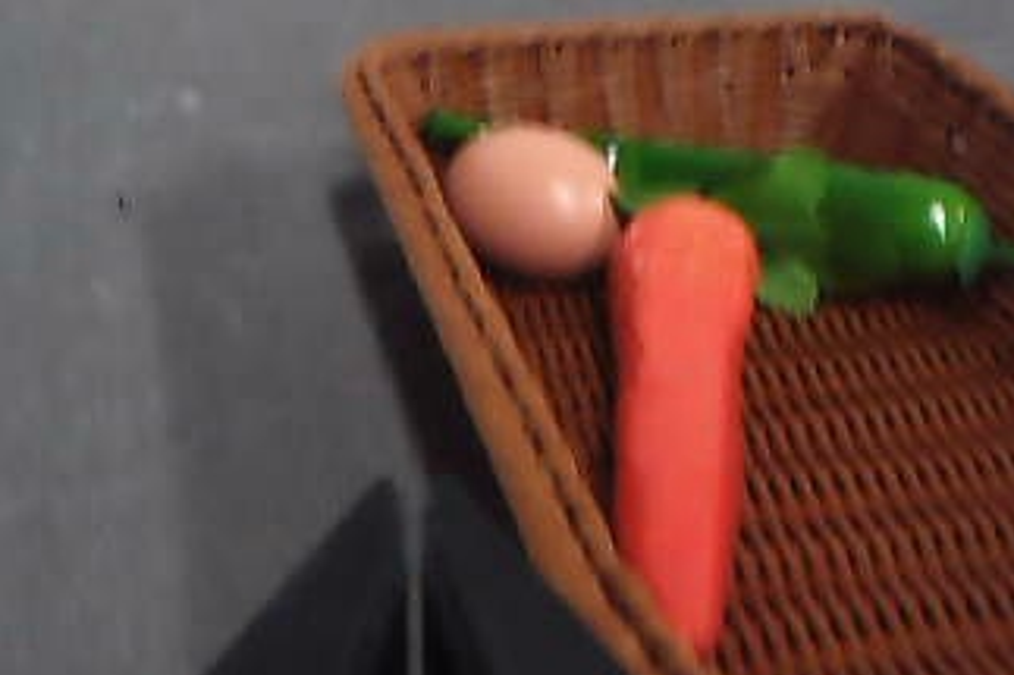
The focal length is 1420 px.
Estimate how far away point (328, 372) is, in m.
0.400
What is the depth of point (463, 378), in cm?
29.5
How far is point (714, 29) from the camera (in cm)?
48.1
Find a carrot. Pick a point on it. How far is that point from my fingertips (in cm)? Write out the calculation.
Where the fingertips would meet: at (427, 517), depth ≈ 12.3 cm
Carrot: at (689, 268), depth ≈ 35.4 cm
Forward = object depth − fingertip depth = 35.4 − 12.3 = 23.1 cm
Right of the fingertips ≈ 6.7 cm
Down from the fingertips ≈ -0.6 cm
Straight-line distance = √(forward² + right² + down²) = √(23.1² + 6.7² + (-0.6)²) = 24.1 cm
